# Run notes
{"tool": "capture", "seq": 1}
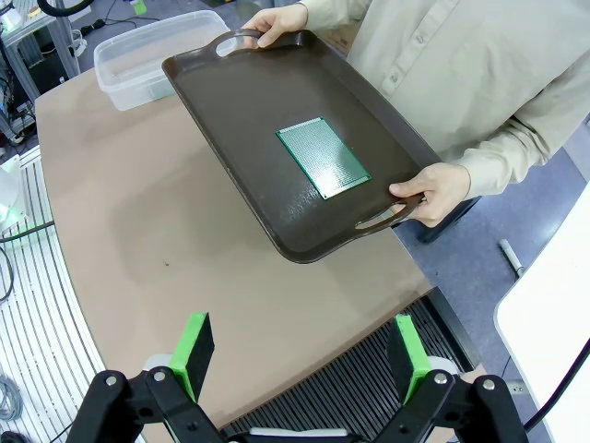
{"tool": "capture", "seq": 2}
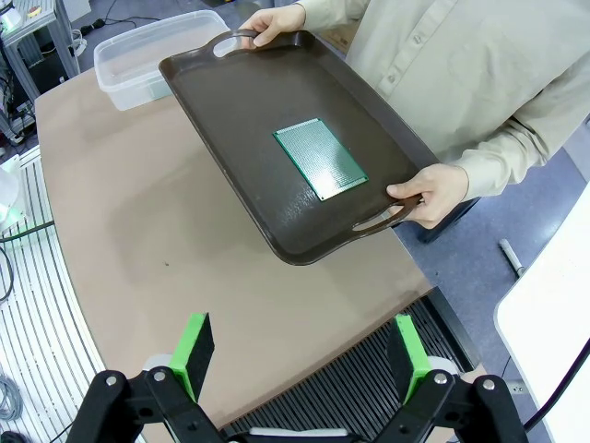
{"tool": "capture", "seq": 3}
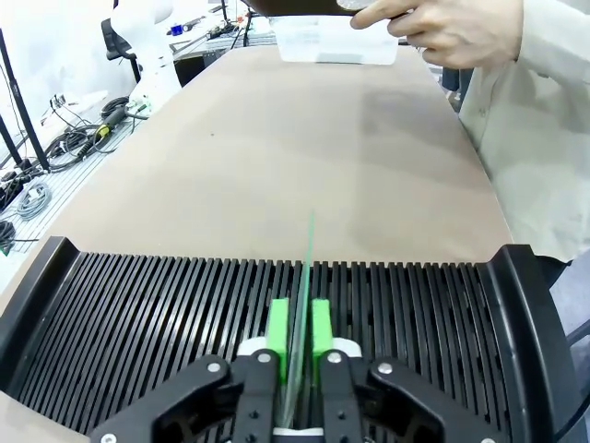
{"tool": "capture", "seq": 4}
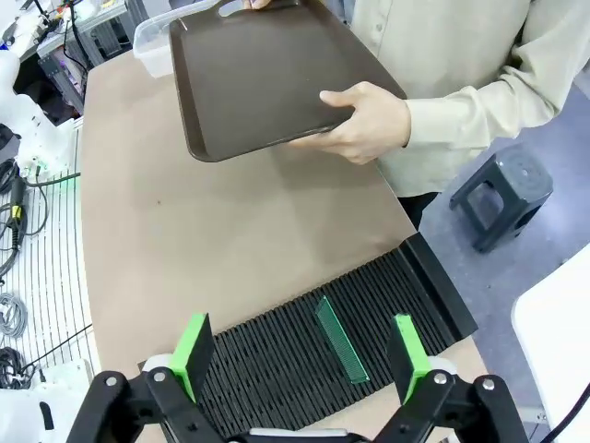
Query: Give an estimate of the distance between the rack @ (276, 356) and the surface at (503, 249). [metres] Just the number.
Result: 1.430
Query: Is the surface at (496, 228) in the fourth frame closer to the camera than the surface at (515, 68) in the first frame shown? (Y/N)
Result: N
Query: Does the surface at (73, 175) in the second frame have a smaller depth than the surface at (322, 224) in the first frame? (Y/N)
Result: N
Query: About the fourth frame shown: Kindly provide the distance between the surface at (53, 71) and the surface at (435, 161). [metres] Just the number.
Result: 2.047
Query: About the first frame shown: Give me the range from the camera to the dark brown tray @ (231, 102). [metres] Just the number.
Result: 0.463
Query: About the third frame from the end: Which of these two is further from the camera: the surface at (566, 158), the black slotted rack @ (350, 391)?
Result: surface at (566, 158)
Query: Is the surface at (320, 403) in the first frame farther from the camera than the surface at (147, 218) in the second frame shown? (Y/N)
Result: N
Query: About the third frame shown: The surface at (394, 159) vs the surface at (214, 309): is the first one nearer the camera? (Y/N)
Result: N
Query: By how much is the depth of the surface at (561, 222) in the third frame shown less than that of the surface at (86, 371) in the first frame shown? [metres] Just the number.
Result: 0.224
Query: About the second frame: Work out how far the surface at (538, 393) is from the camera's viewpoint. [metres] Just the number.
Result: 0.547
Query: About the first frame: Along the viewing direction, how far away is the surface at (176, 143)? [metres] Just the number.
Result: 0.658
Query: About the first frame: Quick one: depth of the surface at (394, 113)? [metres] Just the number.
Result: 0.470
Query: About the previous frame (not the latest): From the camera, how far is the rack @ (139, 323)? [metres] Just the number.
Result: 0.251
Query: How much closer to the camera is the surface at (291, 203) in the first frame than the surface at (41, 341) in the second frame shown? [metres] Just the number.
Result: 0.166
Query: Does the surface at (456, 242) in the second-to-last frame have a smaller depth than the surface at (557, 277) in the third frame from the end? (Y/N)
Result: Y
